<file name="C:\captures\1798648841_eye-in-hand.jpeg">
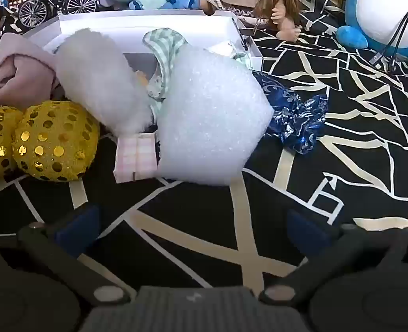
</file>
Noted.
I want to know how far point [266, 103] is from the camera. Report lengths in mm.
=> 150
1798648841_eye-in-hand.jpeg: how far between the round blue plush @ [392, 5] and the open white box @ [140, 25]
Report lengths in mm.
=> 428
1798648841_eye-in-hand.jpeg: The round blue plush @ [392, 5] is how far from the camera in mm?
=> 359
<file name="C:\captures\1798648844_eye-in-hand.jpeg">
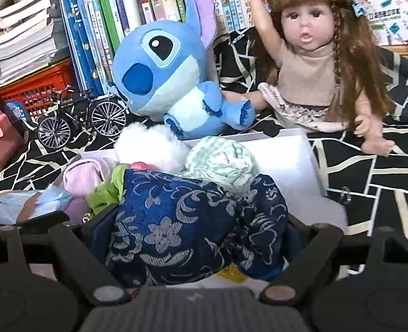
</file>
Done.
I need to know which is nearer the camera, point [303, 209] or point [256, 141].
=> point [303, 209]
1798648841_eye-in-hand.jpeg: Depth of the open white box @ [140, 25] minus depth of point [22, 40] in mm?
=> 233
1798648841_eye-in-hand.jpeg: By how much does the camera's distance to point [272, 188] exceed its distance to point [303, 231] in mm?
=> 58
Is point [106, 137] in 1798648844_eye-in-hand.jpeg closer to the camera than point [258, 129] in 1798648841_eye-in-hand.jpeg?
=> nope
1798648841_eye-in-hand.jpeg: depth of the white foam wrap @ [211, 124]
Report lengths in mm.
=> 149
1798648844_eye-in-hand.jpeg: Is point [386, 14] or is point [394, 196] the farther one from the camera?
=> point [386, 14]
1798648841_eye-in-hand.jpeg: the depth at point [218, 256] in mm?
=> 141
